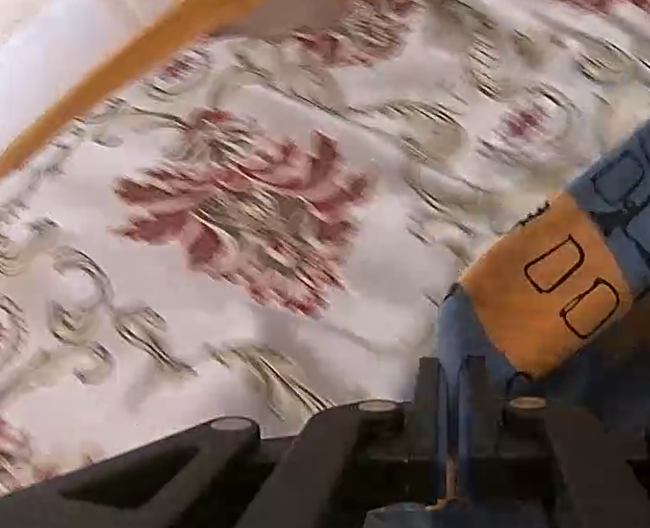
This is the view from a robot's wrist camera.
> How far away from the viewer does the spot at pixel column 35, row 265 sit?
approximately 0.400 metres
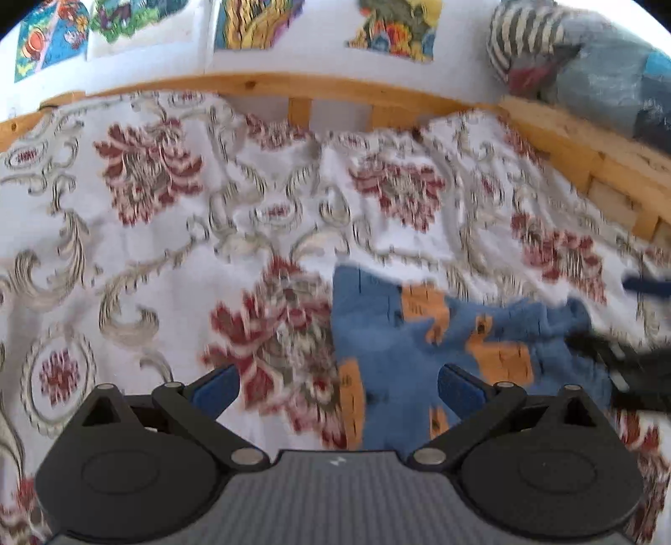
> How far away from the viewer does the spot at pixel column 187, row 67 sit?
approximately 0.481 metres
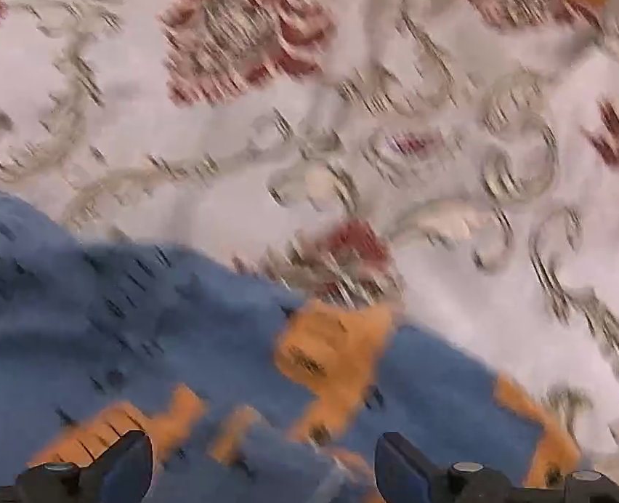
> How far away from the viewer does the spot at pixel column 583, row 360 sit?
approximately 0.229 metres
